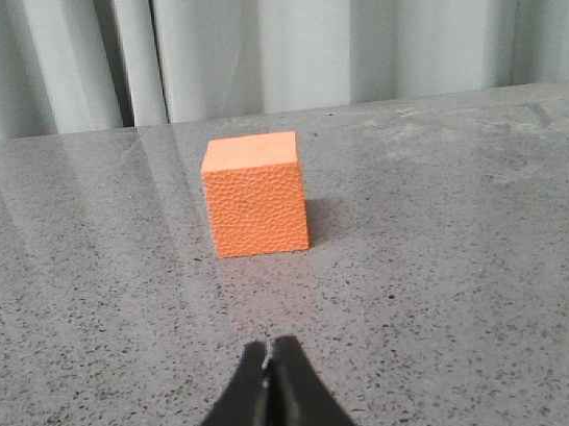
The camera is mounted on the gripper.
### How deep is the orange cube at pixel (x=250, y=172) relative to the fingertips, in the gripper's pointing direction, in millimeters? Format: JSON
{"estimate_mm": 194}

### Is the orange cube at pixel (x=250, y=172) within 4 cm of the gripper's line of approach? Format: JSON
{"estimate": true}

